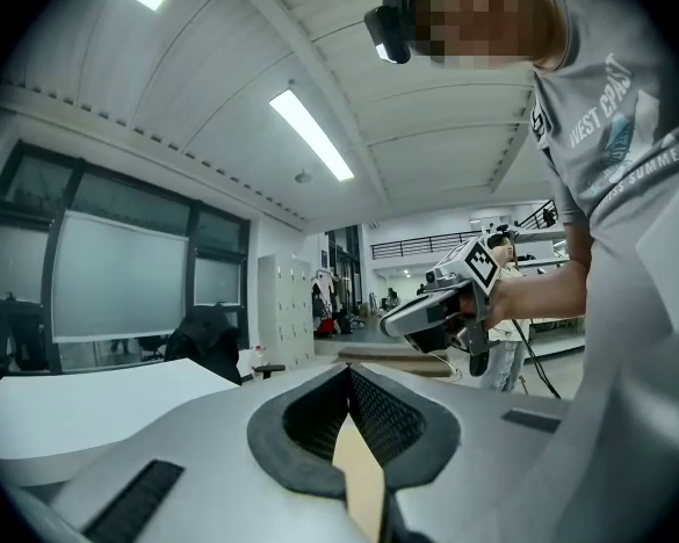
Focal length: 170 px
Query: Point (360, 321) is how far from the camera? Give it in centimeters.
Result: The camera is 482.7 centimeters from point (360, 321).
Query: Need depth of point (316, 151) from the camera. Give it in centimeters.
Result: I'd estimate 153.9 centimeters.
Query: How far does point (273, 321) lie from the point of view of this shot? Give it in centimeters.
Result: Somewhere near 240.4 centimeters.
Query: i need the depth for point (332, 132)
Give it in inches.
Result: Maybe 66.1 inches.
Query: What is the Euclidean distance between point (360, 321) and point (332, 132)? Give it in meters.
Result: Best guess: 4.387 meters.
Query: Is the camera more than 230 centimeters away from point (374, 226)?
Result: yes
